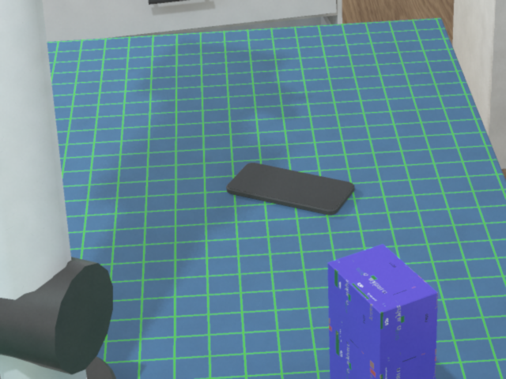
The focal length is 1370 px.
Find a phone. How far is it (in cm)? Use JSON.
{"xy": [291, 188], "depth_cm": 171.0}
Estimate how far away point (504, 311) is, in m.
1.485
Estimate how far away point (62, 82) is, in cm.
201.1
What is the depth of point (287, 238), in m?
1.627
